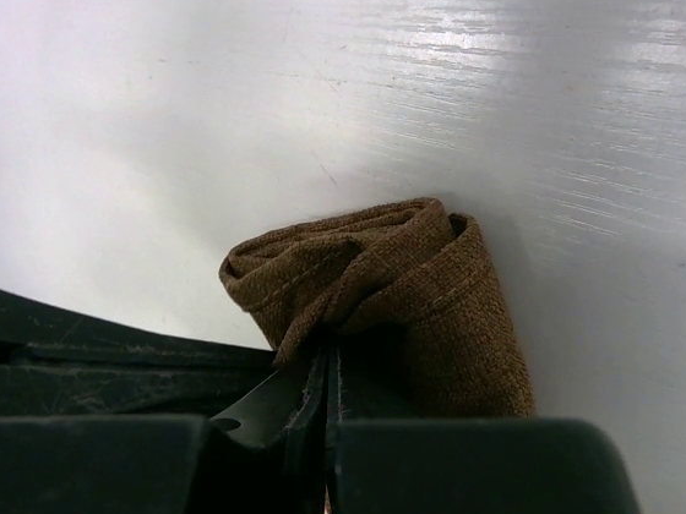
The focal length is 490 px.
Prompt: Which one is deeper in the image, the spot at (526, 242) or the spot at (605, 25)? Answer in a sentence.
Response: That's the spot at (526, 242).

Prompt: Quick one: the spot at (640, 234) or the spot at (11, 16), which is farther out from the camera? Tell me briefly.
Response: The spot at (11, 16).

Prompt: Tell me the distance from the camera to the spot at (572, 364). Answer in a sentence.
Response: That's 10.9 centimeters.

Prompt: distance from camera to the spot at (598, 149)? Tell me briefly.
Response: Roughly 9.4 centimeters.

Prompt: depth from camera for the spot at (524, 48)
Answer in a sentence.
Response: I'd estimate 9.8 centimeters.

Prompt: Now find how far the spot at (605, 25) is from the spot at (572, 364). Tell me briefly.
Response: Around 7.0 centimeters, point to point.

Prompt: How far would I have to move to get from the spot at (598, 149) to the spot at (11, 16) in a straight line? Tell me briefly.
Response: ~30.0 centimeters

